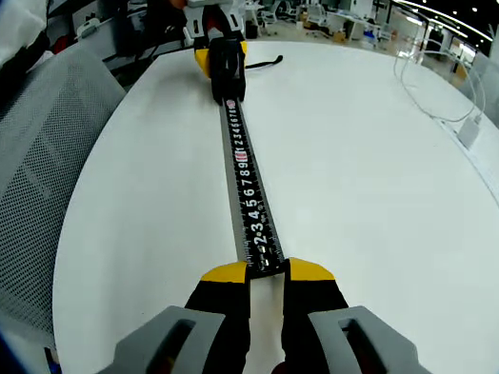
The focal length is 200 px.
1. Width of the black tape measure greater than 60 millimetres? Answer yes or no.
No
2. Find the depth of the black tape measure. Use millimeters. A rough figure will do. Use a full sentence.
In this image, the depth of the black tape measure is roughly 115 millimetres.
